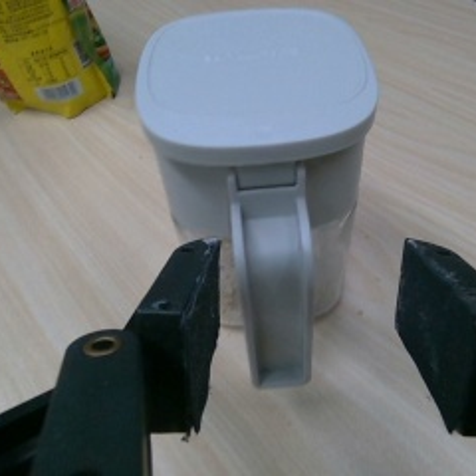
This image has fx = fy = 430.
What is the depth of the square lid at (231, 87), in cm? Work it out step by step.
Actual size: about 7.6 cm
Edge pixels: (138, 95), (374, 77)
Apparent size = sqrt((374 - 138)^2 + (95 - 77)^2) = 237 px
Depth = focal length * actual size / apparent size = 430 * 7.6 / 237 = 13.8 cm
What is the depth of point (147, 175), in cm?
27.9
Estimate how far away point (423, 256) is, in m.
0.091
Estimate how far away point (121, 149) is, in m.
0.298
